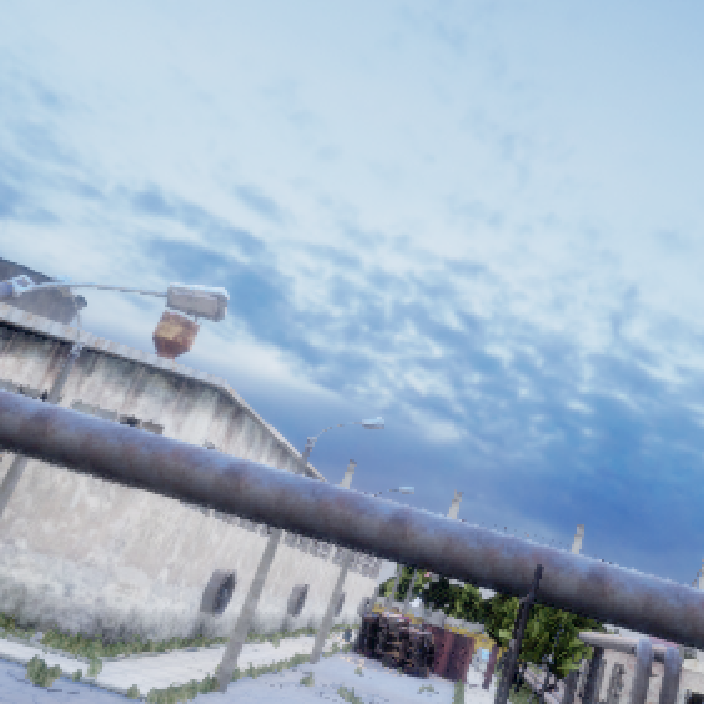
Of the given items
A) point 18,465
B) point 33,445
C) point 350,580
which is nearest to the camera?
point 33,445

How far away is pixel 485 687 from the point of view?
186 ft

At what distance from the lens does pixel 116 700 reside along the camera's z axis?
2344cm

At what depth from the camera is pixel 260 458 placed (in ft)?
134

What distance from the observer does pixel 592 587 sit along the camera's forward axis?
26.9 ft

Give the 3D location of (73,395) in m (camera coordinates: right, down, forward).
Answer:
(-10.07, 1.65, 33.70)

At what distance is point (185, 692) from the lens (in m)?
25.4

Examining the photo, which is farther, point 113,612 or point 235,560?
point 235,560

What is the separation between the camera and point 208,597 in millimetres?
38536

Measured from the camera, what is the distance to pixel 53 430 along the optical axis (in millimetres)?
9635

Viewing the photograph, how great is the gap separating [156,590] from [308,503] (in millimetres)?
26225

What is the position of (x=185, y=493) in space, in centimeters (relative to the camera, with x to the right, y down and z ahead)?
(-166, 153, 933)

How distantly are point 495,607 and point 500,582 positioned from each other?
68502mm

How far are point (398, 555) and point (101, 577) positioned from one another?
983 inches

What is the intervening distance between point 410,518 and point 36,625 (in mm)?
26145

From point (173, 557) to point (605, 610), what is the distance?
27834 millimetres

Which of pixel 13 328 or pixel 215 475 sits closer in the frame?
pixel 215 475

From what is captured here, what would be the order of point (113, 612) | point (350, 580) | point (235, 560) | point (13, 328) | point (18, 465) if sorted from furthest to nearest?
point (350, 580) > point (235, 560) > point (13, 328) > point (113, 612) > point (18, 465)

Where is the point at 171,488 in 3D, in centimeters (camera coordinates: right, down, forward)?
(-182, 148, 937)

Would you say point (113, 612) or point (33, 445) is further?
point (113, 612)

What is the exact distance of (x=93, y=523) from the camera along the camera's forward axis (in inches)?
1261

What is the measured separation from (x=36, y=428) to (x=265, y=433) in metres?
30.9

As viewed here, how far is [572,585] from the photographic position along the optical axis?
8.26m
